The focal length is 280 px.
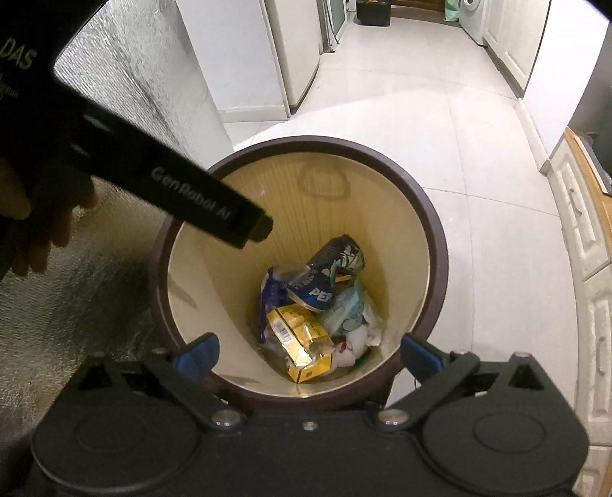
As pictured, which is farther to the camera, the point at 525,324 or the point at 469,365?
the point at 525,324

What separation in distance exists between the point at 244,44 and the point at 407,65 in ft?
3.08

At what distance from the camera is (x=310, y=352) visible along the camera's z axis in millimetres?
346

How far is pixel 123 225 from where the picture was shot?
274 mm

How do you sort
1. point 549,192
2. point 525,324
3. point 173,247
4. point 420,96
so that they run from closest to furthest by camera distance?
point 173,247
point 525,324
point 549,192
point 420,96

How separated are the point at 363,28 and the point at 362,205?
206.1 centimetres

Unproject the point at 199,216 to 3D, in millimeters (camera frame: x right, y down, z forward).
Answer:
(-46, -20, 109)

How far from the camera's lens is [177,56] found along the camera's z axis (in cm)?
28.3

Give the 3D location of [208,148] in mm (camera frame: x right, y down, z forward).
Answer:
(-165, -185, 405)

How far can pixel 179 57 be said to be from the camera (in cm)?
28.8

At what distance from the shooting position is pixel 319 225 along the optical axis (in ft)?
1.22

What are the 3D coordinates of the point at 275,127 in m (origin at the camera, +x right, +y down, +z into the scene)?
(-0.149, -0.554, 1.048)

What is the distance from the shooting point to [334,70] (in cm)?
122.2

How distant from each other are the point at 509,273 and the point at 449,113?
74.6 cm

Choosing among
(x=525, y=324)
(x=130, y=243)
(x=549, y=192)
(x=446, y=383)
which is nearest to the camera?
(x=446, y=383)

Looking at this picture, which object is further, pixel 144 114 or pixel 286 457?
pixel 144 114

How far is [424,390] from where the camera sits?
0.220 feet

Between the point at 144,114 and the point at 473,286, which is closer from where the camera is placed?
the point at 144,114

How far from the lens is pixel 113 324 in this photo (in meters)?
0.28

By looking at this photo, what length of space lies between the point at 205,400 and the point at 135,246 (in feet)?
1.01

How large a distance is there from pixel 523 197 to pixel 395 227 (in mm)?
853

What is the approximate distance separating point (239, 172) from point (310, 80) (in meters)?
1.16

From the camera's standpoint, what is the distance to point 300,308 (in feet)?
1.22
